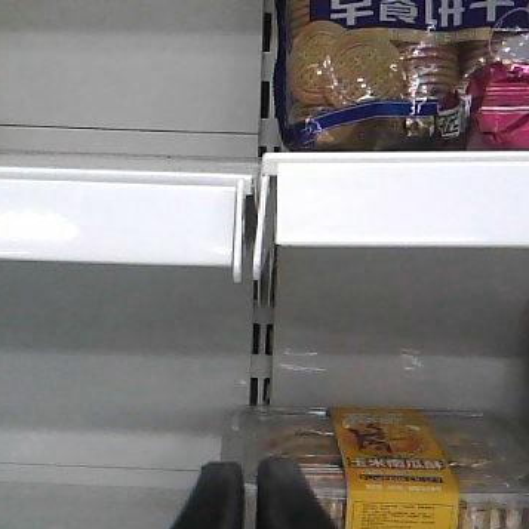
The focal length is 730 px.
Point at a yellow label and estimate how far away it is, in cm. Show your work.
Pixel: (402, 507)
Edges: (346, 504), (458, 490)
Apparent span = sqrt((458 - 346)^2 + (504 - 490)^2) = 113 px
True span: about 7.3 cm
Distance = focal length * true span / apparent span = 730 * 7.3 / 113 = 47.2 cm
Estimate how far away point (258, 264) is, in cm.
24.6
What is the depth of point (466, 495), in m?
0.48
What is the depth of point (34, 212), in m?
0.26
